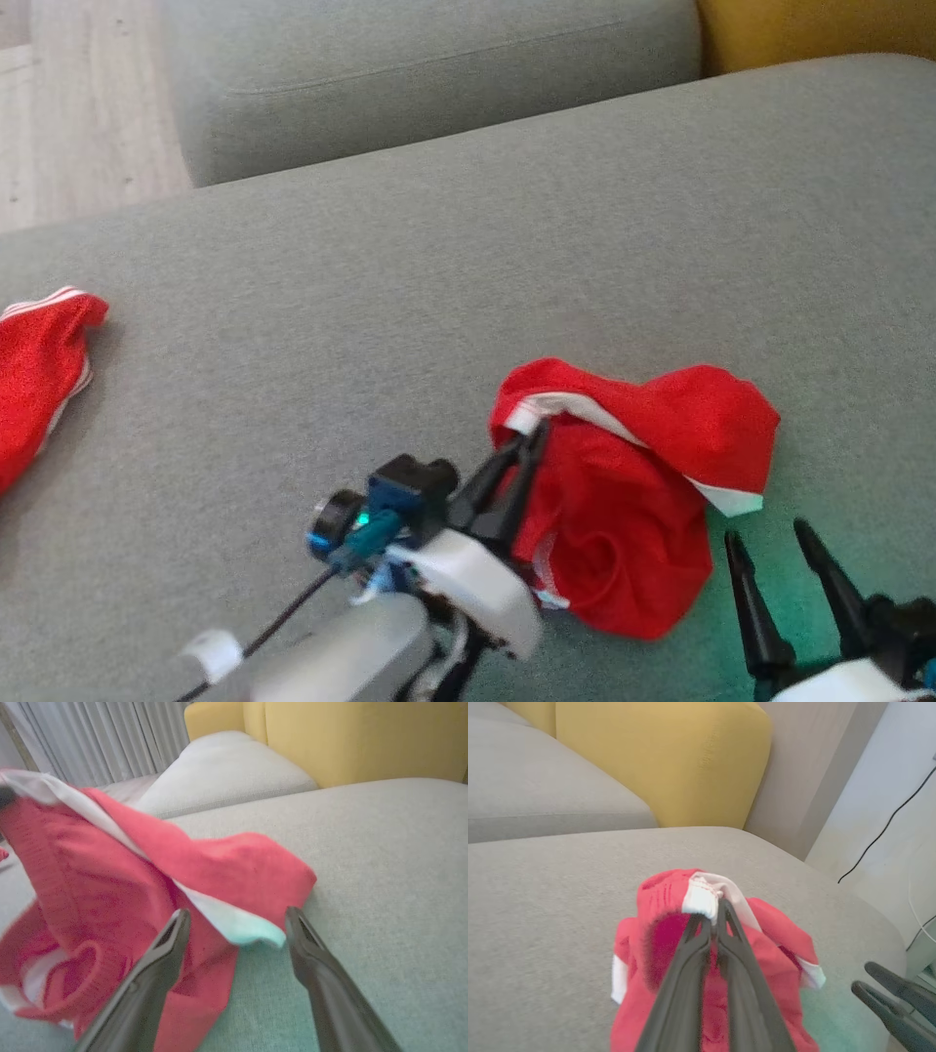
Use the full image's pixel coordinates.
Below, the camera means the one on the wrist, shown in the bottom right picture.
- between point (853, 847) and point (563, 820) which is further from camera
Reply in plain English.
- Of point (853, 847) and point (563, 820), the more distant from the viewpoint is point (853, 847).
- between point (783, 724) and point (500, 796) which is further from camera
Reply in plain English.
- Of point (783, 724) and point (500, 796), the more distant from the viewpoint is point (783, 724).
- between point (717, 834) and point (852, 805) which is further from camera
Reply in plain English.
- Of point (717, 834) and point (852, 805), the more distant from the viewpoint is point (852, 805).
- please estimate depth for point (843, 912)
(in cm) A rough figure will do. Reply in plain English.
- In this image, the depth of point (843, 912) is roughly 44 cm.
